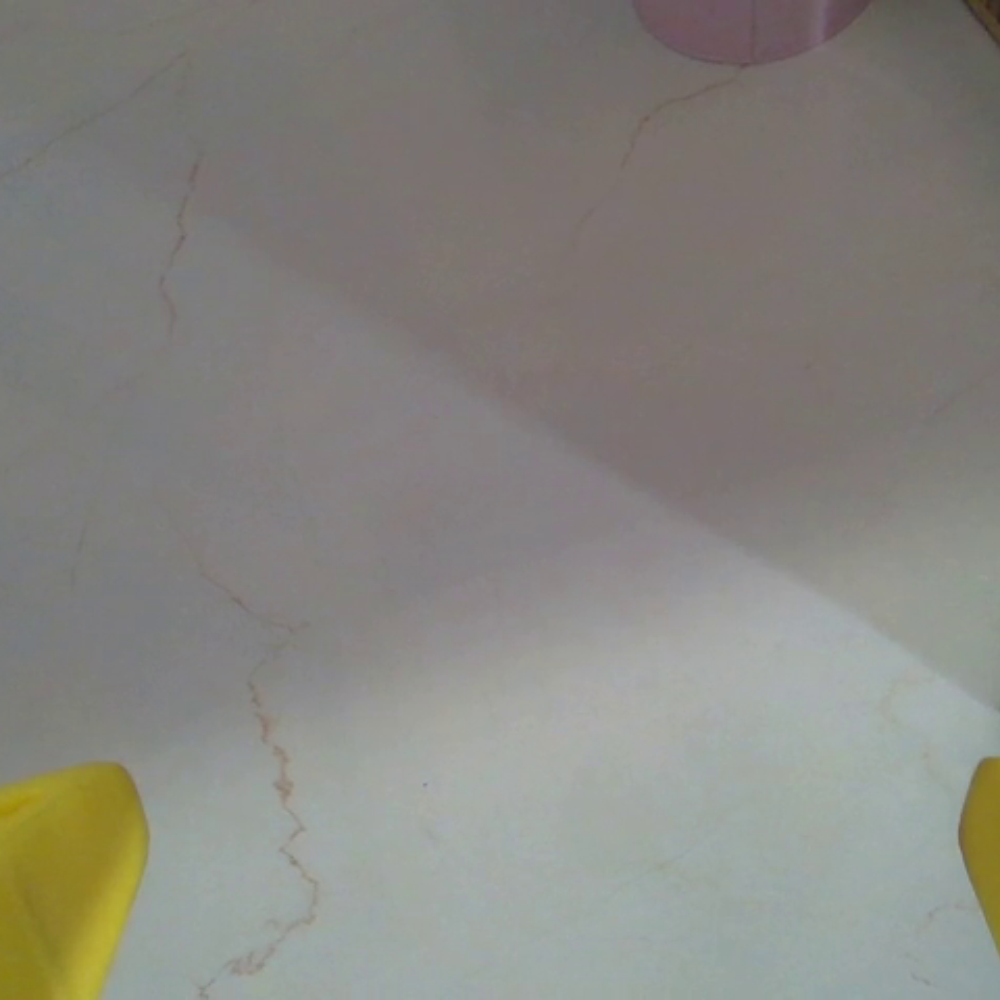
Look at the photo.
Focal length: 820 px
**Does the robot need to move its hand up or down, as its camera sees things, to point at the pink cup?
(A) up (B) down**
A

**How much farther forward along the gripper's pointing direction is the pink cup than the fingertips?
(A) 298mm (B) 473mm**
A

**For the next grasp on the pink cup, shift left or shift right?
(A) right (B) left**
A

